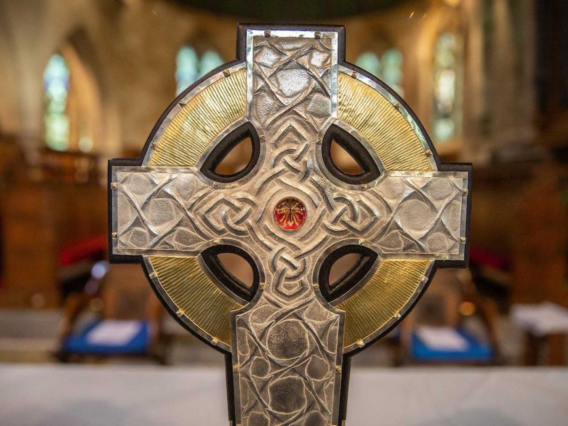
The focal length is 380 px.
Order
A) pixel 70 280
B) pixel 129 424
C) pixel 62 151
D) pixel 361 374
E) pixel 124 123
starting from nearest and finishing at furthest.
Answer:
pixel 129 424
pixel 361 374
pixel 70 280
pixel 62 151
pixel 124 123

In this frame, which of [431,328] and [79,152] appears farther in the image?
[79,152]

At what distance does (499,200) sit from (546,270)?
98 cm

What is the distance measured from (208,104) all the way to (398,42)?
21.0ft

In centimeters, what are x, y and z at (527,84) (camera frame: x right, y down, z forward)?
(276, -146, 430)

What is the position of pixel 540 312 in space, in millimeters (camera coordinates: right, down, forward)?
(1540, 600, 2274)

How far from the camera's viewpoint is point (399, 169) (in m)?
0.80

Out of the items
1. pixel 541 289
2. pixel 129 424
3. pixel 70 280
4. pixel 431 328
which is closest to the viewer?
pixel 129 424

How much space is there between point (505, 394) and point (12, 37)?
5991 millimetres

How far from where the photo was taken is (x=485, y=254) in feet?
14.3

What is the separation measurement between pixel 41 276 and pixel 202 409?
370 cm

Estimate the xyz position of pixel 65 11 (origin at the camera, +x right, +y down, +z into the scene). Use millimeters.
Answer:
(-2856, -2639, 5010)

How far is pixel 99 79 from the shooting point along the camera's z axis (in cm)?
605

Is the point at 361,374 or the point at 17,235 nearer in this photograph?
the point at 361,374

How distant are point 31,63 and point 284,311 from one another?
5635 mm

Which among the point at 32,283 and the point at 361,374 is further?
the point at 32,283

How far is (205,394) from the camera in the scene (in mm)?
1203

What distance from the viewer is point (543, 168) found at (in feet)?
12.6

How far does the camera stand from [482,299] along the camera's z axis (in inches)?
92.0

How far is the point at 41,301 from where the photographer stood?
402cm

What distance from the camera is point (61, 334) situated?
2158 mm

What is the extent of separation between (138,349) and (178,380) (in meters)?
1.02

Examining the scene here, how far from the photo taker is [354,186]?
2.63ft
